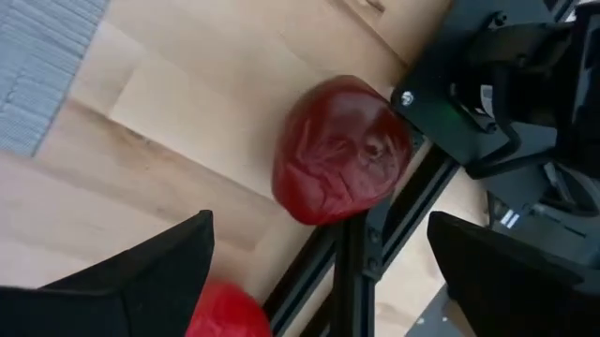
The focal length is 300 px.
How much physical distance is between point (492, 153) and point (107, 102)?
275mm

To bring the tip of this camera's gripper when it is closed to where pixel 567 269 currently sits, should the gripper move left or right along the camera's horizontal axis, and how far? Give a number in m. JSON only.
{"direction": "right", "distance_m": 0.046}

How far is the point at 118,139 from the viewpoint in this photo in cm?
17.4

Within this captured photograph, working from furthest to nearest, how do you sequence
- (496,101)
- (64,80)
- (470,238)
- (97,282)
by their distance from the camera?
1. (496,101)
2. (64,80)
3. (470,238)
4. (97,282)

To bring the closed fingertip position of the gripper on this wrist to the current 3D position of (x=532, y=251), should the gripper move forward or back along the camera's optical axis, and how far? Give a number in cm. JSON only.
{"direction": "back", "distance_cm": 3.7}

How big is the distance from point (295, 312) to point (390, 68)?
0.206 metres

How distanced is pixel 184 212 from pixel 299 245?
9.3cm

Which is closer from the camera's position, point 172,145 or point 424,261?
point 172,145

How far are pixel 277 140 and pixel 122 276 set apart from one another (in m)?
0.154

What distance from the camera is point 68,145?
6.56 inches

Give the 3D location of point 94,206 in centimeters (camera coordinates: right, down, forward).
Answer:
(-12.3, 2.2, 18.2)

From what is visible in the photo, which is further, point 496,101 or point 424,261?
point 424,261

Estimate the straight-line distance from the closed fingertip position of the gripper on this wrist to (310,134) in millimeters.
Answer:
74

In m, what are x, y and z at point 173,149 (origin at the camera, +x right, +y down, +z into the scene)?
(-0.076, -0.013, 0.187)

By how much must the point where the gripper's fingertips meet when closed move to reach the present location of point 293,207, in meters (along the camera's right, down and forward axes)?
(-0.013, 0.003, 0.071)

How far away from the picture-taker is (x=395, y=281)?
30.0 centimetres

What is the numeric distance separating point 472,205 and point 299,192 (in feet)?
0.690

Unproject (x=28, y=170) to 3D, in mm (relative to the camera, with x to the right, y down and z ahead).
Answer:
(-148, 0, 165)

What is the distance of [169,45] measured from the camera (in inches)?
6.57

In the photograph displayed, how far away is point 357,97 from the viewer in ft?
0.583

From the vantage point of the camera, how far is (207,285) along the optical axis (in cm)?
21.3

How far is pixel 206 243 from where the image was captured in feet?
0.316

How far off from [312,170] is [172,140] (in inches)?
3.46

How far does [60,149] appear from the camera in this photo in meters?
0.166

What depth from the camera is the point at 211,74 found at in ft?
0.588

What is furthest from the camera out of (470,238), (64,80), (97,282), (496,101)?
(496,101)

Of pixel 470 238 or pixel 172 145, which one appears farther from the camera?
pixel 172 145
